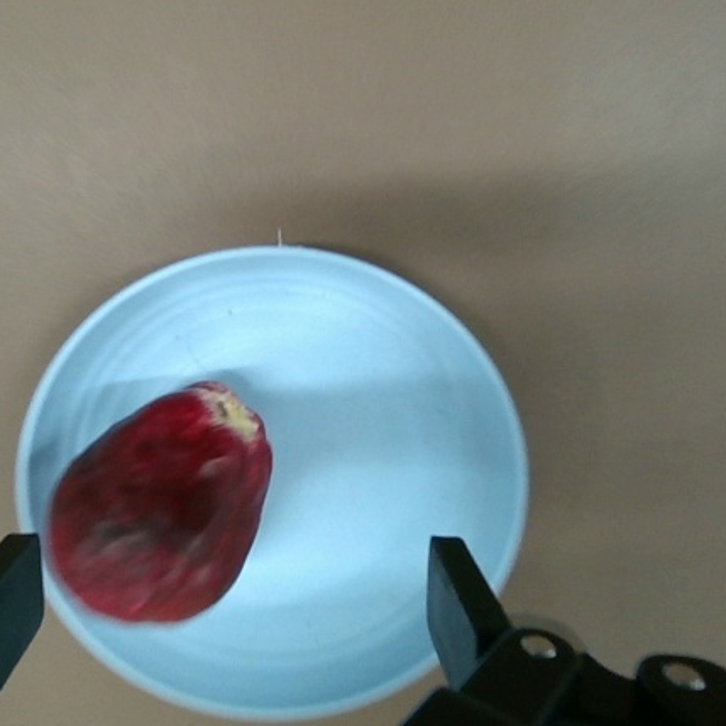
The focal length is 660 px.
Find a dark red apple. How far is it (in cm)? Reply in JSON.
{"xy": [161, 505], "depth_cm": 20.2}
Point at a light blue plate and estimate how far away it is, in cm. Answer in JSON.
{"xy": [408, 422], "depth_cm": 26.8}
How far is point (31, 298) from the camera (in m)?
0.268
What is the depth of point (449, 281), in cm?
26.8
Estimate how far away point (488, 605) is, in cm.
11.9
